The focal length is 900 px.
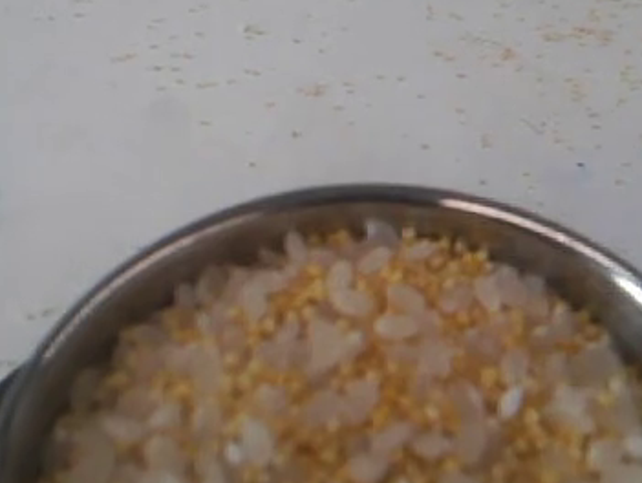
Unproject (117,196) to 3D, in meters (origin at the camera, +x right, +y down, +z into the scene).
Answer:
(-0.048, -0.011, 0.214)

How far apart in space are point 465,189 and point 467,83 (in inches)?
1.81

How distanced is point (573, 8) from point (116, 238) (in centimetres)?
16.3

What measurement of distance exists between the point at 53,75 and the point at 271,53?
6.1 cm

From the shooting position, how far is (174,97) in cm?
24.3

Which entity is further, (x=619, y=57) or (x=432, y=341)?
(x=619, y=57)

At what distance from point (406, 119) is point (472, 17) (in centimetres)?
5.9

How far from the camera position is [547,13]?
27.6 centimetres

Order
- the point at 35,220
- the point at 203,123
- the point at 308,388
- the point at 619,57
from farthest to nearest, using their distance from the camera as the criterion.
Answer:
1. the point at 619,57
2. the point at 203,123
3. the point at 35,220
4. the point at 308,388

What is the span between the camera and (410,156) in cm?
22.4

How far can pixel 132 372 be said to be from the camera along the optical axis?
91mm

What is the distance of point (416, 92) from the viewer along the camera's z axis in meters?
0.24

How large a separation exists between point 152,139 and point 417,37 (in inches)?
3.46

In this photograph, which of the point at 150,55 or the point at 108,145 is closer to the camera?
the point at 108,145

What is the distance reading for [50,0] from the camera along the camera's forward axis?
28.2 cm

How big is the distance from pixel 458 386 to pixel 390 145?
0.15 m

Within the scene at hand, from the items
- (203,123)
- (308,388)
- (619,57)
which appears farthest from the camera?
(619,57)

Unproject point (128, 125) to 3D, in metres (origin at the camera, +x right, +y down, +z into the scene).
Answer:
(-0.050, -0.030, 0.234)

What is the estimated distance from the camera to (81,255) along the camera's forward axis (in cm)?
20.0

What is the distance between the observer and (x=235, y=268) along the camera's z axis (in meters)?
0.10

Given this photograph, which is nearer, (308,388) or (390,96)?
(308,388)

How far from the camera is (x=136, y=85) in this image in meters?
0.25

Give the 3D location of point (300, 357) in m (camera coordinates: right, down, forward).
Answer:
(-0.002, 0.011, 0.090)
